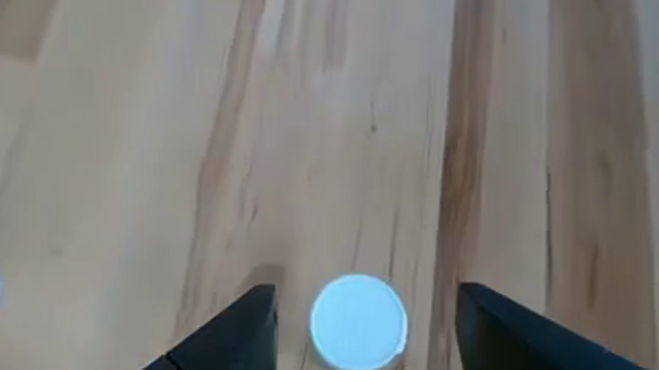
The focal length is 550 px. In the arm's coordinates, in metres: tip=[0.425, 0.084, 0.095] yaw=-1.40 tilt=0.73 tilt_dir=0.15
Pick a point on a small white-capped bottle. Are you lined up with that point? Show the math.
Small white-capped bottle: at (359, 323)
Spot straight below the gripper: (359, 336)
Gap right in the picture ~ 0.001 m
Gap up in the picture ~ 0.003 m
Picture right, in the arm's axes = (cos(yaw), sin(yaw)) = (cos(-1.40), sin(-1.40)) = (0.170, -0.985)
Picture up, in the arm's axes = (-sin(yaw), cos(yaw)) = (0.985, 0.170)
Move = gap right * picture right + gap up * picture up = 0.001 * (0.170, -0.985) + 0.003 * (0.985, 0.170) = (0.003, 0.000) m
New position = tip + move = (0.425, 0.084) + (0.003, 0.000) = (0.428, 0.084) m
Length of the move = sqrt(0.003**2 + 0.000**2) = 0.003 m
Lined up (within 0.02 m)? 0.003 < 0.02, so yes
